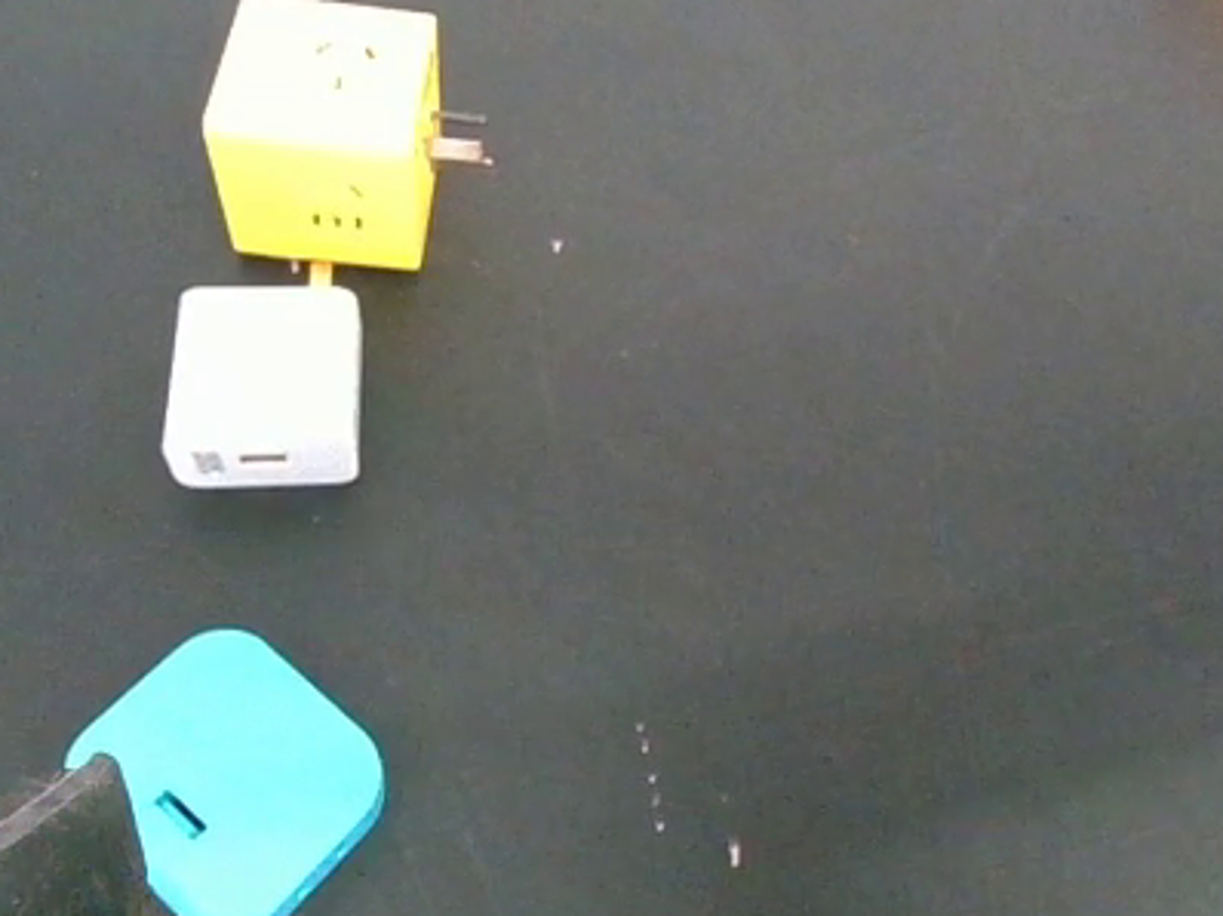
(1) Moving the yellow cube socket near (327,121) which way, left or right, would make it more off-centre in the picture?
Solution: left
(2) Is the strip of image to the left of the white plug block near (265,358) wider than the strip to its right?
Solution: no
